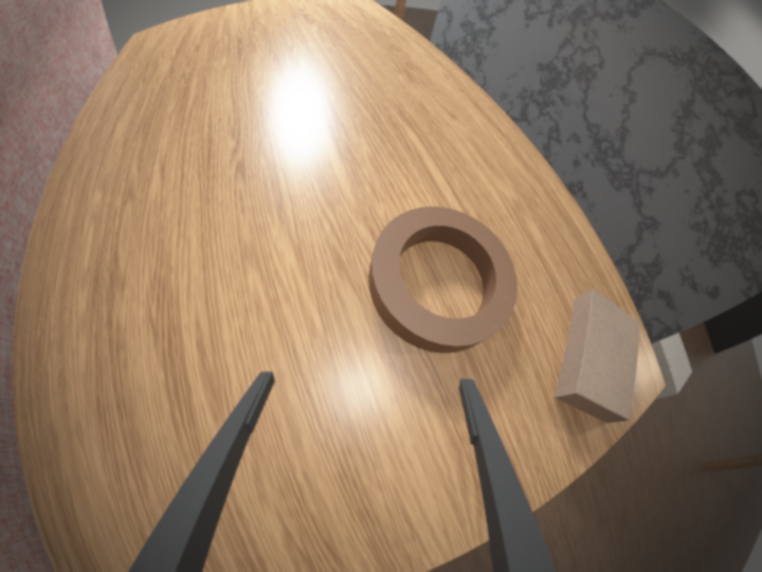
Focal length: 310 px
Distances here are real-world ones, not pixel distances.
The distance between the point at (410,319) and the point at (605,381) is 17.3 centimetres.
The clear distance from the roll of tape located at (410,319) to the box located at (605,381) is 7.2 centimetres.
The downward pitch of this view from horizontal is 64 deg.
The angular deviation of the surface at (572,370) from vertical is 0 deg.
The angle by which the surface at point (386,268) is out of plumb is 90 deg.
